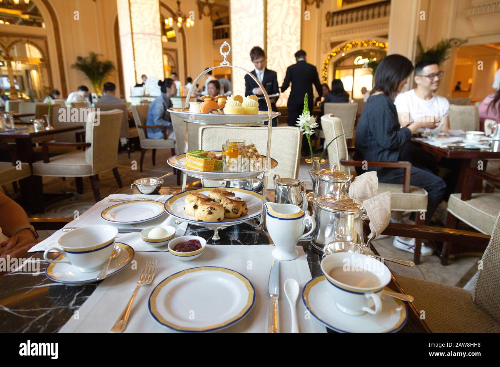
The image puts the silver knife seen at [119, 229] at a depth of 33in.
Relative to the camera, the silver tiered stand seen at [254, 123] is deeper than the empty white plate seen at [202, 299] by 11in.
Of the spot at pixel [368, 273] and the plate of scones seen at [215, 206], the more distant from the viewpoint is the plate of scones seen at [215, 206].
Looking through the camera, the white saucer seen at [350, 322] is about 21in away.
